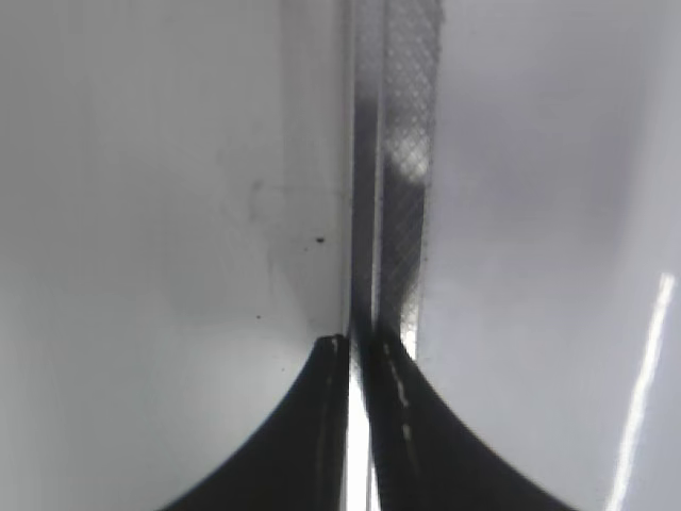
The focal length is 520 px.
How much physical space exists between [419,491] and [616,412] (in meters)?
0.108

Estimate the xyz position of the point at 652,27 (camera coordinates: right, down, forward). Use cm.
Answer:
(6.7, -4.5, 11.4)

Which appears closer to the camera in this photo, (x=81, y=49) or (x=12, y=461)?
(x=81, y=49)

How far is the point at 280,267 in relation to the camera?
0.429 ft

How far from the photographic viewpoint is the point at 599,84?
11.6 cm

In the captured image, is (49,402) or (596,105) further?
(49,402)

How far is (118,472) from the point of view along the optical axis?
0.149 meters

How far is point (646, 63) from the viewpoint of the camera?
4.54 inches

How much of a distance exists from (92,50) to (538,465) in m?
0.157

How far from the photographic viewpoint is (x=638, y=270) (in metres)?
0.133

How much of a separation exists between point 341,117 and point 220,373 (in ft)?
0.244

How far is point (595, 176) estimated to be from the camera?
0.405 ft

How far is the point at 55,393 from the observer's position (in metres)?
0.139

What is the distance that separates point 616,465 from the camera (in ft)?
0.502

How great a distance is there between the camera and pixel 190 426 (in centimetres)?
14.6

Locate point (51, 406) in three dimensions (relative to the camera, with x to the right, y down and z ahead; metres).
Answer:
(-0.077, 0.045, 0.140)

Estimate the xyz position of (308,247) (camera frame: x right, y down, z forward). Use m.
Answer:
(-0.008, 0.002, 0.129)

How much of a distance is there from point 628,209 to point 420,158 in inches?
2.07

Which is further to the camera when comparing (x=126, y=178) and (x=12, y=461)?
(x=12, y=461)

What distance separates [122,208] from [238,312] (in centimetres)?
3.8

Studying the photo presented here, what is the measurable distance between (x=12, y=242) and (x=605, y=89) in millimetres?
140
